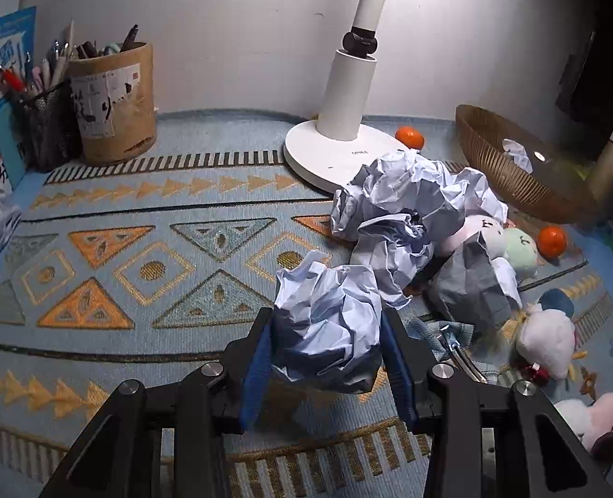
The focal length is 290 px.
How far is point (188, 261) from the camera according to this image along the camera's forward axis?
19.6cm

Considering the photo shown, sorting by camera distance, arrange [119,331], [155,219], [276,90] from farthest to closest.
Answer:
[276,90] → [155,219] → [119,331]

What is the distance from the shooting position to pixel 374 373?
109 mm

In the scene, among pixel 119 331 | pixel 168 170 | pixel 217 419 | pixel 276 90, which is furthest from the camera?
pixel 276 90

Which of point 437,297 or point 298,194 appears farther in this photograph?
point 298,194

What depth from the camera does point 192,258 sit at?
19.8 cm

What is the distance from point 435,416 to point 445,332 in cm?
12.1

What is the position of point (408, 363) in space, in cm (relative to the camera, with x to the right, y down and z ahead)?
(3.1, 3.6, 8.1)

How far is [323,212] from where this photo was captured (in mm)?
252

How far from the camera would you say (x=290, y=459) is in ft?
0.40

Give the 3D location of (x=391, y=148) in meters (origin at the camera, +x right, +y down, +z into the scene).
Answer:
(0.102, -0.121, 0.324)

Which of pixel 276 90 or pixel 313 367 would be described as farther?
pixel 276 90

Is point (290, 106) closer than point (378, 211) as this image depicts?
No

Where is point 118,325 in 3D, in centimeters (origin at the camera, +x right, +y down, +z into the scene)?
(-12.1, 4.9, 15.3)

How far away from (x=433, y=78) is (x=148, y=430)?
1.574 feet

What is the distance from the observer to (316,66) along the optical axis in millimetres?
315

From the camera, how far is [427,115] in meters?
0.40

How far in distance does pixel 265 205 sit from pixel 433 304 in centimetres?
16.0

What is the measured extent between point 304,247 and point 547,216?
0.31 m

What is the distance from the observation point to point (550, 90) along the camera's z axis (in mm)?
364

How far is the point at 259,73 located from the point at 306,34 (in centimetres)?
7.7

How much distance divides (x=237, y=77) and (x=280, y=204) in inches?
7.68

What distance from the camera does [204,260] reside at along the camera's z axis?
0.20 metres
